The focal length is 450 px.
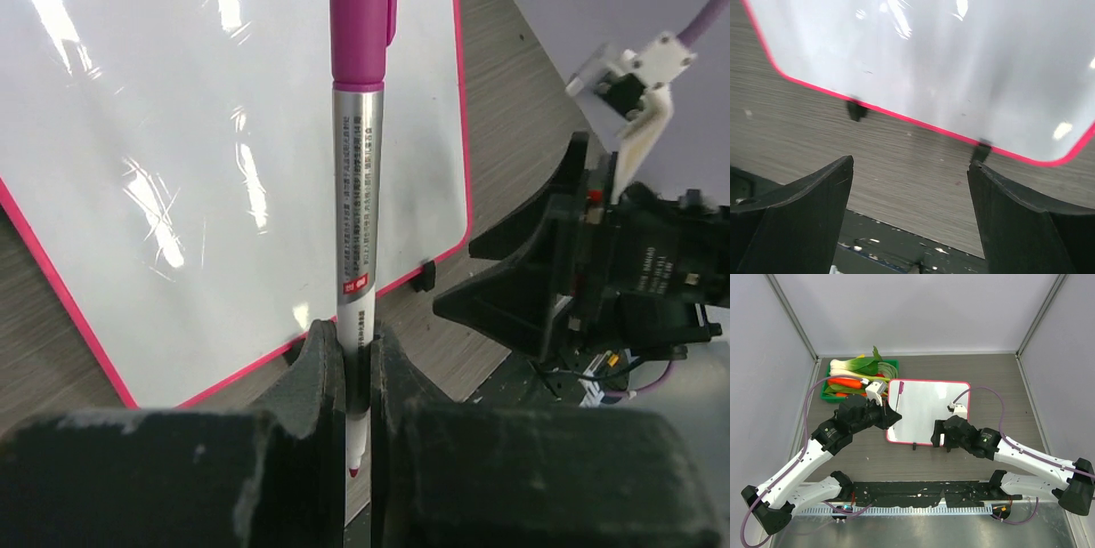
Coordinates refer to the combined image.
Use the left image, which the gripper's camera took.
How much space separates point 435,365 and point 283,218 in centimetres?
22.5

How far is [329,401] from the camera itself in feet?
0.27

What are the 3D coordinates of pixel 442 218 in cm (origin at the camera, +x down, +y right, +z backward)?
(-5.7, 7.5, -43.4)

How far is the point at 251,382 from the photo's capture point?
37.4 centimetres

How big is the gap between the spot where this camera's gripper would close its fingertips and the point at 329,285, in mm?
228

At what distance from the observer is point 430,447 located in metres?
0.03

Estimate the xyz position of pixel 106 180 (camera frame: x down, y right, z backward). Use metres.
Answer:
(-0.054, -0.148, -0.253)

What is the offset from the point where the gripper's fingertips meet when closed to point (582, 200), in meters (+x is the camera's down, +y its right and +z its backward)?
(-0.057, 0.114, -0.078)

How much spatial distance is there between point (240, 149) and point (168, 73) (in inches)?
2.37

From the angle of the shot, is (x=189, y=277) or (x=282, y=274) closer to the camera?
(x=189, y=277)

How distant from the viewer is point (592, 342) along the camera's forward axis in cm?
52.0

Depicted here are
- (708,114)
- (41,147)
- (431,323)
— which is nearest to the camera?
(41,147)

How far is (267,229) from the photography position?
1.068ft

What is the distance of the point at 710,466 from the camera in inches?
23.88

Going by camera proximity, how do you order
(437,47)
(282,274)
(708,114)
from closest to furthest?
(282,274) < (437,47) < (708,114)

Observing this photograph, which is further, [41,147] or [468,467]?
[41,147]

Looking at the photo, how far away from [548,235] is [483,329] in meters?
0.09

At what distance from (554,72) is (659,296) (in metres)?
0.53

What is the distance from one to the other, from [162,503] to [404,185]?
0.38 metres

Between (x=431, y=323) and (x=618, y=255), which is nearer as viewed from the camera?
(x=618, y=255)

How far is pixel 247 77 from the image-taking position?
0.28 metres

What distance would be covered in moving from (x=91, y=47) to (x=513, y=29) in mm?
596

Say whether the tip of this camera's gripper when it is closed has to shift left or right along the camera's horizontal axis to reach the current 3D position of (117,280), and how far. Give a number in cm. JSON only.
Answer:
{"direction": "left", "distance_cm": 15.0}

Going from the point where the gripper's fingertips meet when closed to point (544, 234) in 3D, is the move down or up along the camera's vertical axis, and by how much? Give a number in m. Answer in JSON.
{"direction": "up", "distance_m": 0.040}

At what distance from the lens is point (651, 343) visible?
0.44m

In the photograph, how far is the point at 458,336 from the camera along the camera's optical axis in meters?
0.48

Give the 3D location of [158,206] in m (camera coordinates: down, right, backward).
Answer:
(-0.043, -0.128, -0.275)
